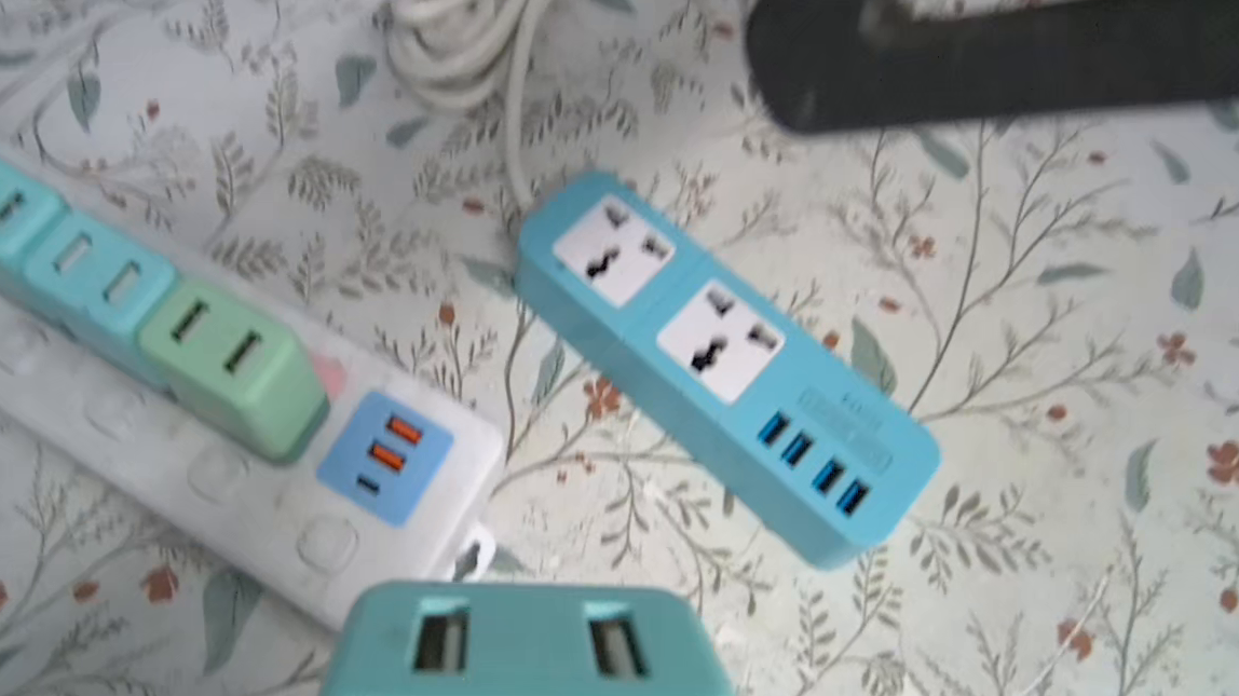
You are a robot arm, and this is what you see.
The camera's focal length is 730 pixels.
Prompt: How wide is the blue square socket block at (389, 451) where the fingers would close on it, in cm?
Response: Close to 3.3 cm.

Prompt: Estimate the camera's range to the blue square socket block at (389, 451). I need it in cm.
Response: Depth: 23.7 cm.

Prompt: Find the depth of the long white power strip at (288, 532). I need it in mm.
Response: I'd say 224 mm.

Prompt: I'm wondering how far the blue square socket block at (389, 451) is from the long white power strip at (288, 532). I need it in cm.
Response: 3.9 cm

